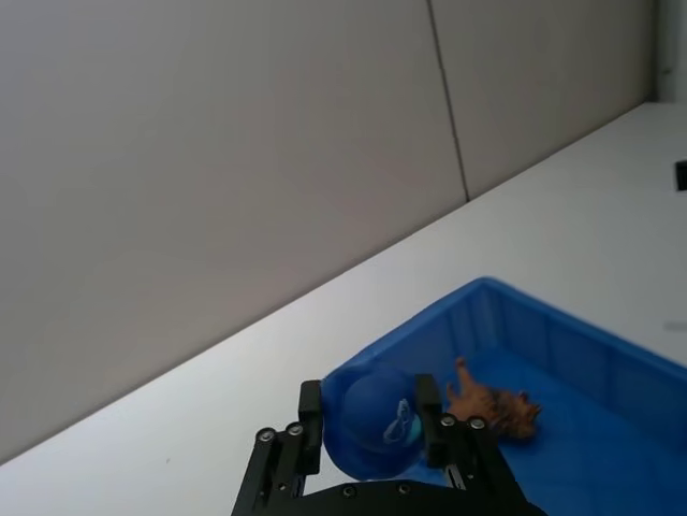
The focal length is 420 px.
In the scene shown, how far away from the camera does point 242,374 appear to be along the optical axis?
45.1 centimetres

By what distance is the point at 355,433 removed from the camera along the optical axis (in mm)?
167

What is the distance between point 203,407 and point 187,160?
0.255 metres

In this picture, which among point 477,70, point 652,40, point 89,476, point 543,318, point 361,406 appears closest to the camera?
point 361,406

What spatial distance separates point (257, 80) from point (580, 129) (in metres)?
0.546

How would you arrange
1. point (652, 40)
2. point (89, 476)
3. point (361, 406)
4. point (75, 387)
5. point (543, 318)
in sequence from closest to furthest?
point (361, 406) → point (543, 318) → point (89, 476) → point (75, 387) → point (652, 40)

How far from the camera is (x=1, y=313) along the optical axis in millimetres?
398

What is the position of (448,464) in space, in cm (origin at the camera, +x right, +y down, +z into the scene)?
(3.7, 7.6, 15.1)

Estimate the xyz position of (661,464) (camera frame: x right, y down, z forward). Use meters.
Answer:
(0.193, 0.130, 0.256)

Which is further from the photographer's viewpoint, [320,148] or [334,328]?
[320,148]

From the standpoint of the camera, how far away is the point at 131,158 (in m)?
0.418

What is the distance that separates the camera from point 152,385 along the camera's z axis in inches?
18.63

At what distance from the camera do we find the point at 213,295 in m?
0.500

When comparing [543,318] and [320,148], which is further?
[320,148]

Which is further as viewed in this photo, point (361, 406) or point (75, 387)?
point (75, 387)

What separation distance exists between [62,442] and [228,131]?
367 mm

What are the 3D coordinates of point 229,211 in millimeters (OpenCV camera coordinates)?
(-132, -46, 481)

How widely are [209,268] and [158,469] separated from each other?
8.25 inches

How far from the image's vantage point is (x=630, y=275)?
1.357 ft

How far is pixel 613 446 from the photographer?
0.899 ft

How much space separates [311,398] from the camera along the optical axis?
0.172 meters

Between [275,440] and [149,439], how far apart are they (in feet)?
1.037

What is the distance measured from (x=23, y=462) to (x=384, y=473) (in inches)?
17.57
